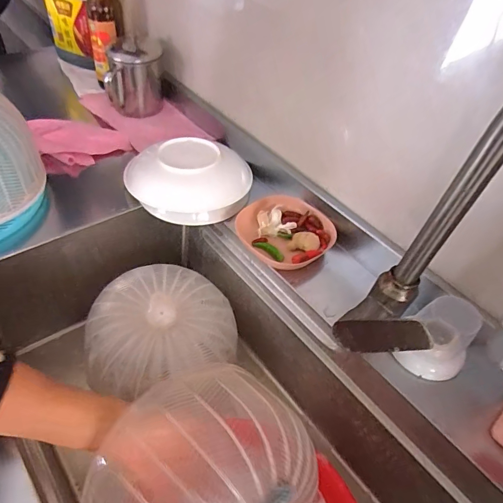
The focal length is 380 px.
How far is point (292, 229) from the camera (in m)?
0.528
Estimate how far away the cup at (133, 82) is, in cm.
72.4
